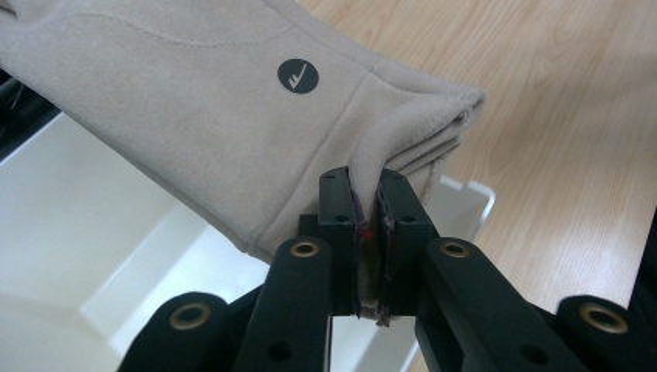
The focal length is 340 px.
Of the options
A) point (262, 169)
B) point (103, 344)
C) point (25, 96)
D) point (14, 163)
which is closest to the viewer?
point (262, 169)

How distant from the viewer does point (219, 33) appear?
0.154m

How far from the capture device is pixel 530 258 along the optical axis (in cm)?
27.5

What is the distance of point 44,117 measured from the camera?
1.472m

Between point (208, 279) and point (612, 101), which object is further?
point (612, 101)

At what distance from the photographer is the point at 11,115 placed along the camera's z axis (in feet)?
4.862

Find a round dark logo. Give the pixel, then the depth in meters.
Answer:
(299, 75), 0.148 meters

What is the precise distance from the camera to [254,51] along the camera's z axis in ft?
0.500

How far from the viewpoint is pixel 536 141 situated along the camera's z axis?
331mm

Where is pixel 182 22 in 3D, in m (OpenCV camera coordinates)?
(-0.066, -0.074, 0.151)

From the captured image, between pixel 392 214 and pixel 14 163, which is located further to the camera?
pixel 14 163

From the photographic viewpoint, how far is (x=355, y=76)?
147 mm

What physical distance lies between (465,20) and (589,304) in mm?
469

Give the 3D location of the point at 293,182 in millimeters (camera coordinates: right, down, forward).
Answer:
(-13, -2, 124)

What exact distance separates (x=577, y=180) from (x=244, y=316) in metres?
0.341

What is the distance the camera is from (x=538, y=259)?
27.3 cm

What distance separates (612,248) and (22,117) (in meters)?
2.030

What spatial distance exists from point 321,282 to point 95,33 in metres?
0.149
